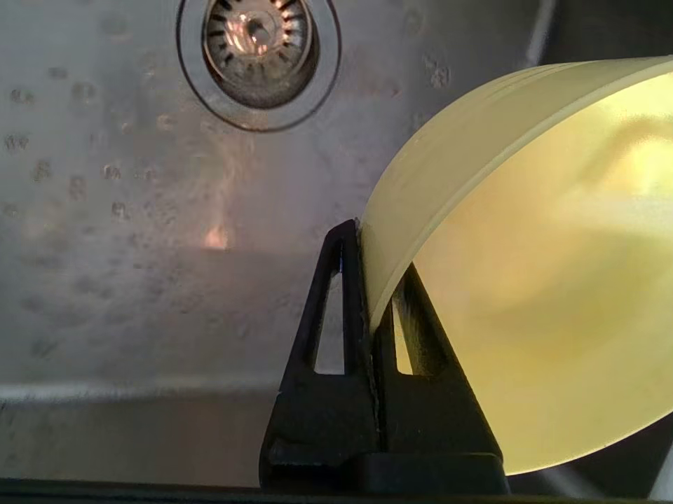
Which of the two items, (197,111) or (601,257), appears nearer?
(601,257)

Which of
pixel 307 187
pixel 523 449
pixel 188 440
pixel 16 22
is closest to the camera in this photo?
pixel 523 449

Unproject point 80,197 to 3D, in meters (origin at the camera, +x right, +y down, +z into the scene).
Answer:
(-0.176, -0.038, 0.304)

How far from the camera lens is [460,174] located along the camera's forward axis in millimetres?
94

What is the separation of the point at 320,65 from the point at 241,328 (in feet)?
0.734

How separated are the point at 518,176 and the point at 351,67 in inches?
9.96

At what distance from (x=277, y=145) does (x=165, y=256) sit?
12.4cm

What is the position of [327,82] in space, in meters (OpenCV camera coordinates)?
(-0.008, -0.137, 0.367)

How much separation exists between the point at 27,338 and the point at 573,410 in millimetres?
333

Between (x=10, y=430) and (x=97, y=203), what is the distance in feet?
0.532

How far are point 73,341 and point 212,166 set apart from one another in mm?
165

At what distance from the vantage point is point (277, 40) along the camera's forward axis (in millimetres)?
340

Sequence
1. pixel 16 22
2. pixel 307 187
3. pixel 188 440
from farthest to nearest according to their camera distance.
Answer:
pixel 307 187 → pixel 188 440 → pixel 16 22

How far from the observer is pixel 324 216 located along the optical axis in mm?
395

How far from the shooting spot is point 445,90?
414 millimetres

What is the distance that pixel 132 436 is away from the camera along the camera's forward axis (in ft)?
1.020

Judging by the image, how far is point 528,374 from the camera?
0.167m

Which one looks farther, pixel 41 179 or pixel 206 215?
pixel 206 215

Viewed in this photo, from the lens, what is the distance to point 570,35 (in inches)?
15.33

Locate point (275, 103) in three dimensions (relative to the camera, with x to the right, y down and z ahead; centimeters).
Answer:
(-4.9, -11.6, 35.3)

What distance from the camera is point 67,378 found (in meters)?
0.324

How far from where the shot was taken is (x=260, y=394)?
387 mm

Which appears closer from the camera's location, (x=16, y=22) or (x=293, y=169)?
(x=16, y=22)
